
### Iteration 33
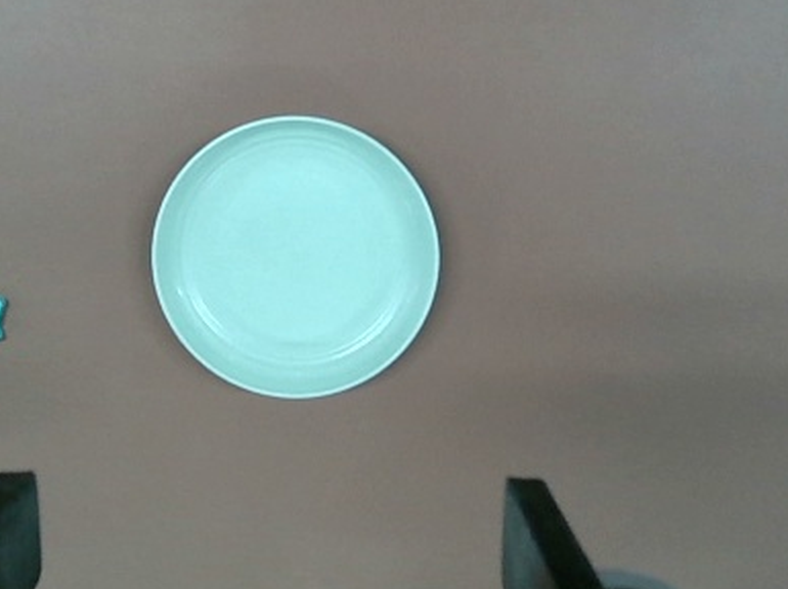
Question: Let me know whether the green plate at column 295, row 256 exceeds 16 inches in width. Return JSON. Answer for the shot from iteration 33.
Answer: {"answer": false}


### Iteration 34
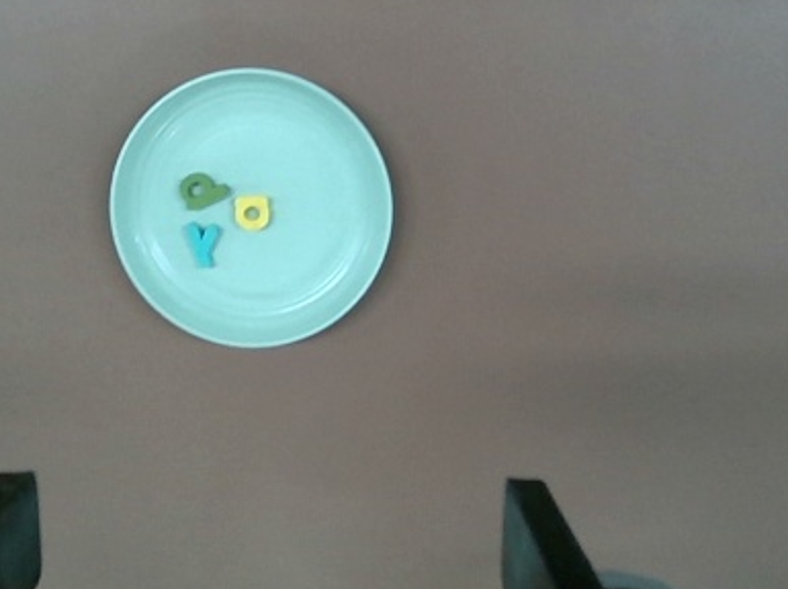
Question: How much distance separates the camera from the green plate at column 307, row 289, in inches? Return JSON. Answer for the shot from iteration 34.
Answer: {"answer_in": 23.0}

